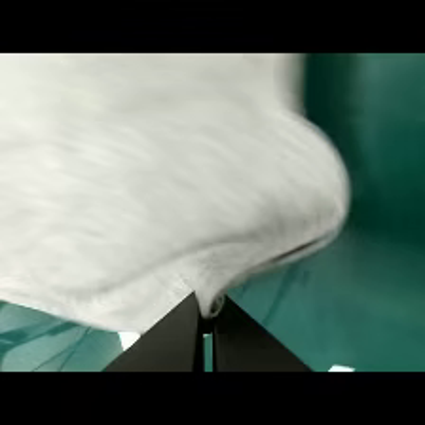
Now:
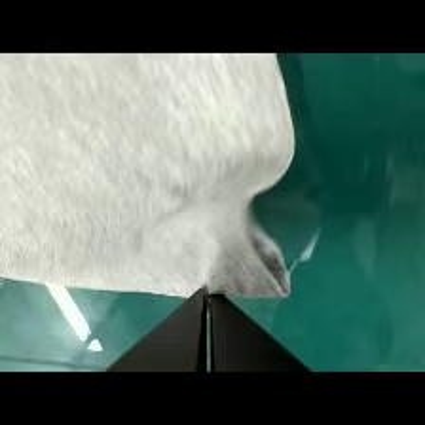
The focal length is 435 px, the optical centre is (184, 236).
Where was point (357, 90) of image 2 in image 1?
out of view
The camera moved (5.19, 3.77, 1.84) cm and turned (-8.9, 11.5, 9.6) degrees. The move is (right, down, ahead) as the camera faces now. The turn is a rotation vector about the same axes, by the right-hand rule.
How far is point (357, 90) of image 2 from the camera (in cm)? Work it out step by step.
In image 1: out of view, so can't triangulate
Depth ≈ 13.7 cm
